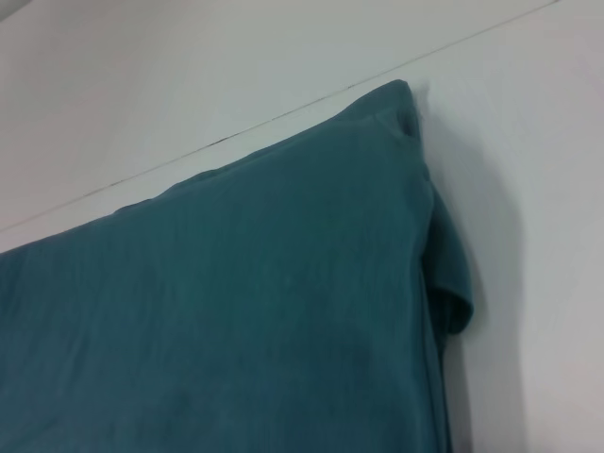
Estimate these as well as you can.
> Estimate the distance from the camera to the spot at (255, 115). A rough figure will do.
roughly 44 cm
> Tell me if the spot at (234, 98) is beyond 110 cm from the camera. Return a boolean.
false
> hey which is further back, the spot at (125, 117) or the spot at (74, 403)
the spot at (125, 117)
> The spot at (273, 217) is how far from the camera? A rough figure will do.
roughly 33 cm
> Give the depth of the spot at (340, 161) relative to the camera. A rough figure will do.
roughly 31 cm
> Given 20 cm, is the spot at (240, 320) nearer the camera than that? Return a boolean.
false
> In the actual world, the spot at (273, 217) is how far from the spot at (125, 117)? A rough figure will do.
roughly 29 cm
